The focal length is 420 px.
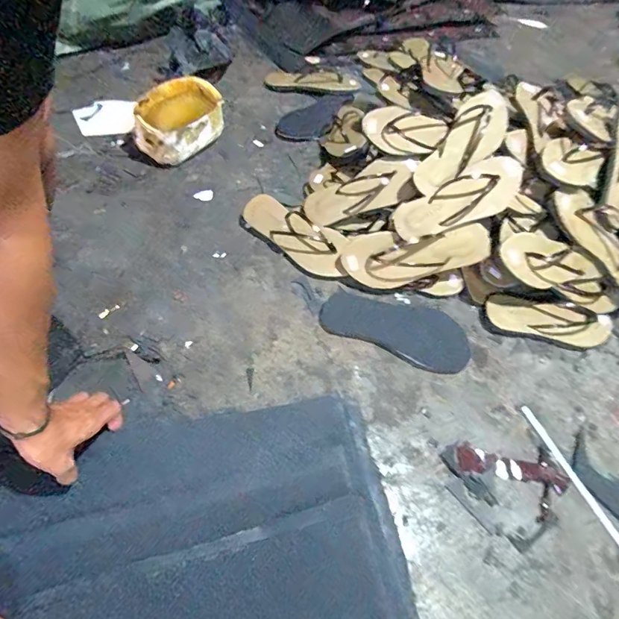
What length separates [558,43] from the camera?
1464 millimetres

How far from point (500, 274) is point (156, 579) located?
690 mm

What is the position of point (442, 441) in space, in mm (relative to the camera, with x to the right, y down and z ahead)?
(198, 196, 623)

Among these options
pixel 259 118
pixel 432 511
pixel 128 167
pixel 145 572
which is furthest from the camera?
pixel 259 118

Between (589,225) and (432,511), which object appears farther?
(589,225)

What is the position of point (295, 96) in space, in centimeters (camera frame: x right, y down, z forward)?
(-3.6, -55.0, 108.2)

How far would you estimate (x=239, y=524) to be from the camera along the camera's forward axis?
21.16 inches

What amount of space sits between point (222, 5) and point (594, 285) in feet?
3.872

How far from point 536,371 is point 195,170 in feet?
2.513

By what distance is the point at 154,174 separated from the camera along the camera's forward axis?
868mm

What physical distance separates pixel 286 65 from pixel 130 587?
1.242 meters

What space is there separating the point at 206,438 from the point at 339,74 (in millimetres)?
1001

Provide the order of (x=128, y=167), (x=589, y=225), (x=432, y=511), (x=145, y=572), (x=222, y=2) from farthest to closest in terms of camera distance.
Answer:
(x=222, y=2)
(x=128, y=167)
(x=589, y=225)
(x=432, y=511)
(x=145, y=572)

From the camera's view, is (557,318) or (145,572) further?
(557,318)

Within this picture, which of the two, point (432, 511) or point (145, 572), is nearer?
point (145, 572)

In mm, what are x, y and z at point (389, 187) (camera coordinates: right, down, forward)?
(151, -229, 787)

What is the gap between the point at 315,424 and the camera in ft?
2.004

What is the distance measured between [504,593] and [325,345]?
40.5 centimetres

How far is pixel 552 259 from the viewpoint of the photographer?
2.202 feet

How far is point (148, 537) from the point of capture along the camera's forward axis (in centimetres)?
52.1

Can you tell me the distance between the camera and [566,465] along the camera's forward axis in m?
0.615

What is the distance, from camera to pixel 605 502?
0.594m

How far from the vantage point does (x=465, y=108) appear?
2.566 feet
